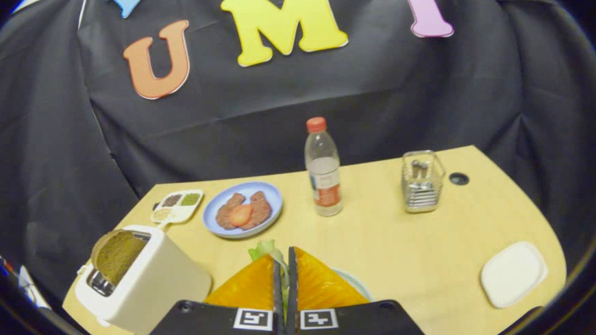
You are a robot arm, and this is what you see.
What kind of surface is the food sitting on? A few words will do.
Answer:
A light wood-coloured table
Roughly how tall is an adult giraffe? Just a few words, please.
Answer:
About 4 to 6 metres
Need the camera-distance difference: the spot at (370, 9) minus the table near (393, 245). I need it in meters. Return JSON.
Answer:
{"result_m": 0.126}
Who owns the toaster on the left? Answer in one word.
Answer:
Unknown
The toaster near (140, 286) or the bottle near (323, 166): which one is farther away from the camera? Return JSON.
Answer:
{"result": "bottle"}
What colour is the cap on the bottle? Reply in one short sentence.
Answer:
The bottle's cap is red.
